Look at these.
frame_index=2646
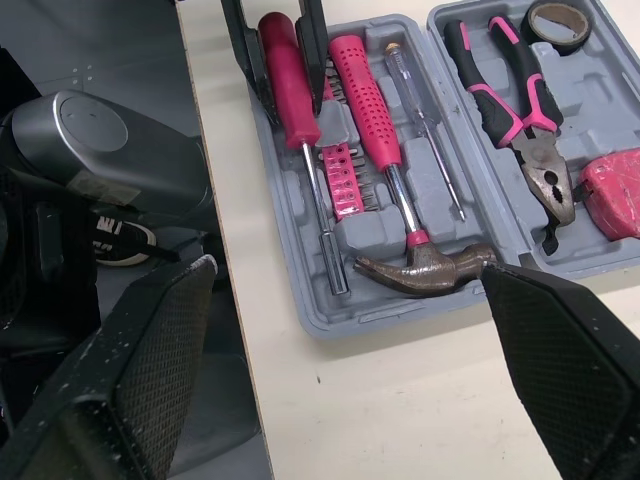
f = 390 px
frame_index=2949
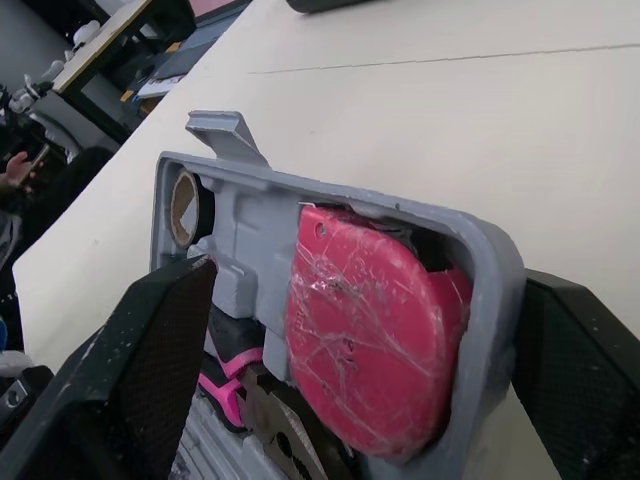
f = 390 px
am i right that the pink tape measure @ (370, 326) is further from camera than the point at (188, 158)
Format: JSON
{"estimate": false}
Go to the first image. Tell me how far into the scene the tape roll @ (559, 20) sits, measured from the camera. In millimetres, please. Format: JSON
{"estimate_mm": 273}
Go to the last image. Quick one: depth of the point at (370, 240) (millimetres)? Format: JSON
{"estimate_mm": 90}
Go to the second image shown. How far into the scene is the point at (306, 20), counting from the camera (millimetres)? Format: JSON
{"estimate_mm": 463}
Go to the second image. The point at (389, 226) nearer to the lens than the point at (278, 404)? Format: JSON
{"estimate": true}
